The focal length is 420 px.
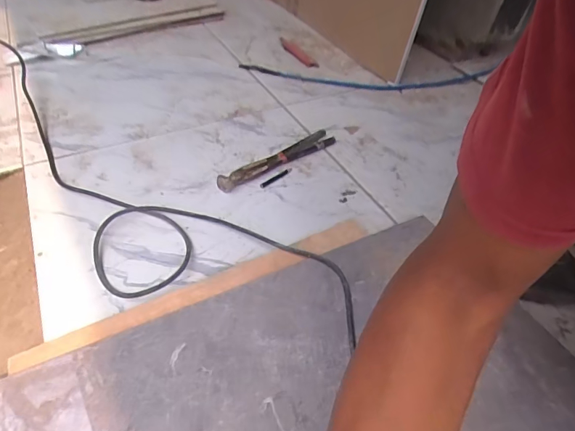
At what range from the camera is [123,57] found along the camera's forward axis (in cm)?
105.5

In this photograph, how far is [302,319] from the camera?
48.9 centimetres

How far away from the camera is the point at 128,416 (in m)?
0.402

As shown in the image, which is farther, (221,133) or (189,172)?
(221,133)

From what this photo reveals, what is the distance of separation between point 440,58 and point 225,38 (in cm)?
57.3

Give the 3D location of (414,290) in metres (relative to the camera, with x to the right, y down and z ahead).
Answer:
(0.078, 0.046, 0.255)

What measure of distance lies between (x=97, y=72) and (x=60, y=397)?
0.801 m

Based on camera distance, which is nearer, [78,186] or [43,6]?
[78,186]

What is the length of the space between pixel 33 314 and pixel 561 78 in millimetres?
591

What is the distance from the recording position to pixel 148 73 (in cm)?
100.9

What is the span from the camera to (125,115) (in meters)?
0.826

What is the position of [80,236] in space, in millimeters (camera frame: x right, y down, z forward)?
(-299, 30, 601)

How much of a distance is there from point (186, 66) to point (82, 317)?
2.410ft

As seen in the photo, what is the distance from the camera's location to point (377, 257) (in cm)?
55.7

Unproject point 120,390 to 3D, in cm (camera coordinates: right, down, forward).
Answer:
(-16.9, 17.6, 41.9)

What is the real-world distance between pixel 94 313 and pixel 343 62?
84.8 centimetres

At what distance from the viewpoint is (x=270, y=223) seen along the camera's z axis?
2.102ft

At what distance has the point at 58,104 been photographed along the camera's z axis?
854mm

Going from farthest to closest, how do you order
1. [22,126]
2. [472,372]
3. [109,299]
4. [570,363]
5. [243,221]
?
[22,126]
[243,221]
[109,299]
[570,363]
[472,372]

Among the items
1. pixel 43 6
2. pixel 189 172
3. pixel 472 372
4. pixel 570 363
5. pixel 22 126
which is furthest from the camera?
pixel 43 6

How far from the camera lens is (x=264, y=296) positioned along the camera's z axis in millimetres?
508

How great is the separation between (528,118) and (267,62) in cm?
90.5

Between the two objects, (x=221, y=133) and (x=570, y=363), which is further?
(x=221, y=133)
